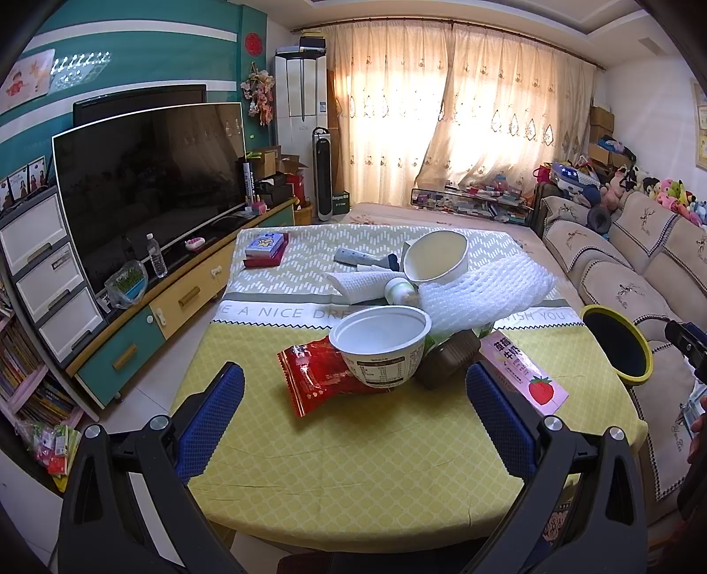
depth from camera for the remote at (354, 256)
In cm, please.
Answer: 46.9 cm
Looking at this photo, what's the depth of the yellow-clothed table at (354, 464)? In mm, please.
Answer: 198 mm
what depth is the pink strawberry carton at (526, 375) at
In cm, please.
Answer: 22.4 cm
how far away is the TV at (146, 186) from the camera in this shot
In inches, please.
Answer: 43.1 in
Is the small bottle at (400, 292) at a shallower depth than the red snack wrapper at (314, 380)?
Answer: no
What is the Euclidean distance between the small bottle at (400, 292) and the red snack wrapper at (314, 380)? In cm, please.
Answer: 16.3 cm
